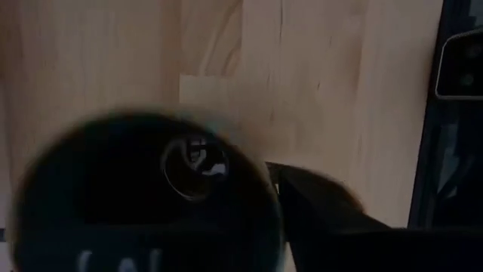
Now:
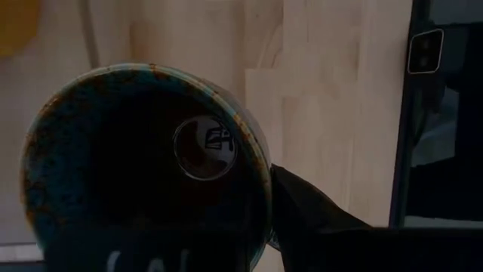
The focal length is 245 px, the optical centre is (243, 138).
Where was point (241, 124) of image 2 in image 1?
moved
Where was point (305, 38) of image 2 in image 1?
[277, 31]
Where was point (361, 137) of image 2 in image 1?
[359, 188]
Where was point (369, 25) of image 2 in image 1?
[378, 17]
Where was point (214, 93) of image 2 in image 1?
moved
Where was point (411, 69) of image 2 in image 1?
[441, 90]
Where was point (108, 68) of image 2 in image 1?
moved
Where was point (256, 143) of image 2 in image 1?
moved
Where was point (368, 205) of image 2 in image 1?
out of view
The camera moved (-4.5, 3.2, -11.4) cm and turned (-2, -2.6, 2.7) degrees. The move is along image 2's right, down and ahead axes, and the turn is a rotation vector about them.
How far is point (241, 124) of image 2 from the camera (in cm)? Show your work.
In image 1: it moved, so can't triangulate
Depth ~ 8.8 cm
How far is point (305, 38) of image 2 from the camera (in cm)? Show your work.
In image 1: (277, 31)
Lens distortion: small
Corrected for the turn = (277, 31) rotated by (2, 2.6, -2.7) degrees = (284, 18)
Shift in x = 284 - 305 = -21 px
Pixels from centre = 284 - 243 = 41 px
Depth = (focal length * move right - pixels from centre * move ahead) / shift = (245 * (-4.5) - 41 * (-11.4)) / (-21) = (-1102.5 - (-467.4)) / (-21) = -635.1 / (-21) = 30.2 cm
